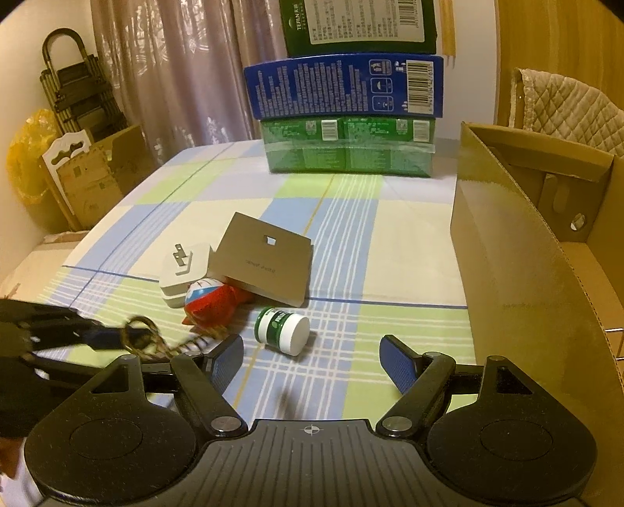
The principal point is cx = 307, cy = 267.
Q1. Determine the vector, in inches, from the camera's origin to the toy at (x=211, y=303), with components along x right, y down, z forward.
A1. -3.1, 1.1, 8.7

